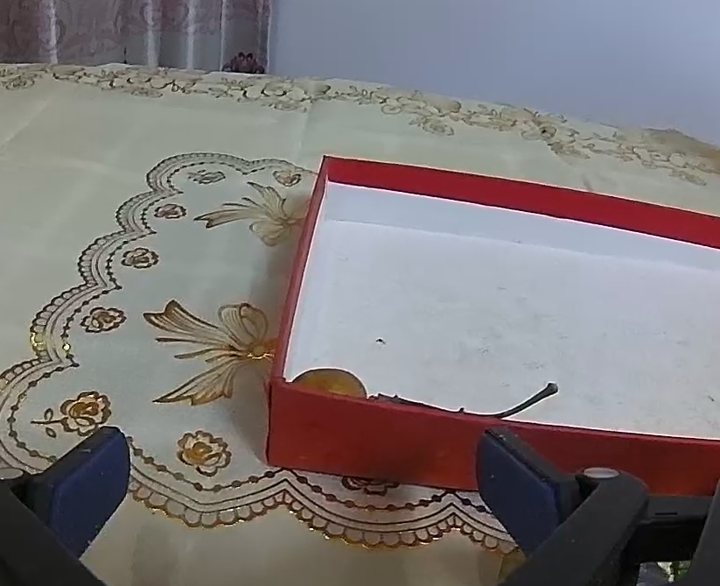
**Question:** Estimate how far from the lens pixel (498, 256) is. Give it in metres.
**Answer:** 0.337 m.

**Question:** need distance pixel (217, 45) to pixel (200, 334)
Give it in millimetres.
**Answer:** 1148 mm.

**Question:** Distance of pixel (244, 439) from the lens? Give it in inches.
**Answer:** 8.2 in.

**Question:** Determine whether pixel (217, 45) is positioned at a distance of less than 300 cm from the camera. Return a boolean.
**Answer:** True

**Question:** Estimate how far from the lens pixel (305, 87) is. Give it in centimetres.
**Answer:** 57.8 cm.

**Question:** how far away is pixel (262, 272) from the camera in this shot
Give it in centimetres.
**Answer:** 30.0 cm.

